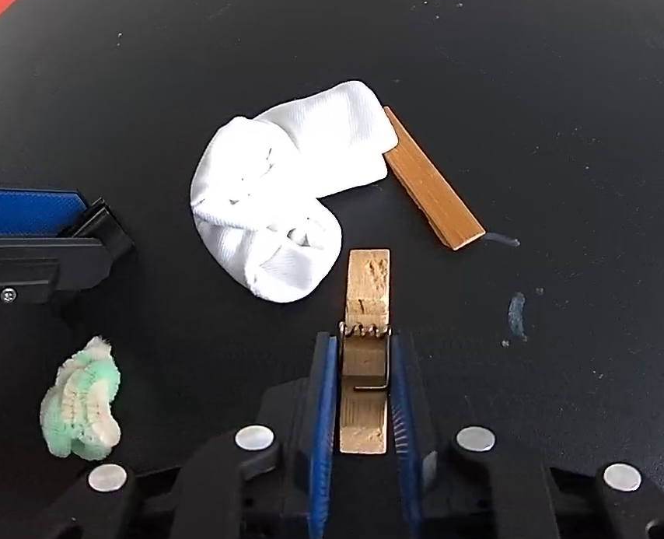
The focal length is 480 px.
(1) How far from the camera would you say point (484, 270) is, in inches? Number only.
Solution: 5.4
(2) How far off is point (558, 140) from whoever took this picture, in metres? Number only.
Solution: 0.155
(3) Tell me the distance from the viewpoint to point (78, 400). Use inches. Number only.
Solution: 4.6
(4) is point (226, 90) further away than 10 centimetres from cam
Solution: Yep.
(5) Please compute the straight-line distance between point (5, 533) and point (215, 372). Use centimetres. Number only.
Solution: 10.0
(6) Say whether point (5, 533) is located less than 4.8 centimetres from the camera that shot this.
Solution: Nope.
